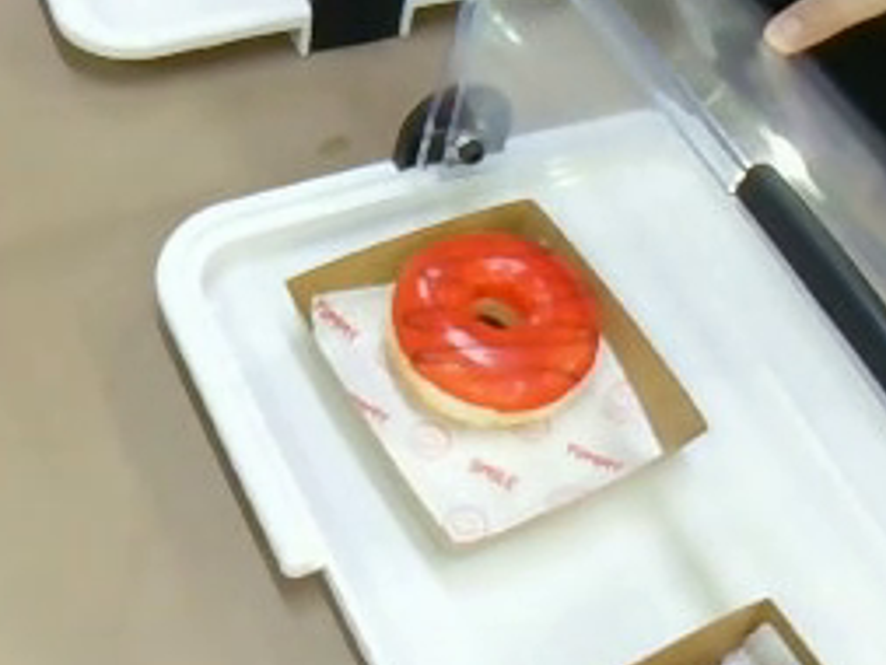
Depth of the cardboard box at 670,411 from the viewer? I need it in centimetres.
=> 53.4 cm
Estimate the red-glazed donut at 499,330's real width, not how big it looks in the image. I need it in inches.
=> 3.5 in
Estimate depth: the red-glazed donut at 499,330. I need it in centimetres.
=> 52.6 cm
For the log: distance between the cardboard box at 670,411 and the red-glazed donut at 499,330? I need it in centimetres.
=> 8.1 cm
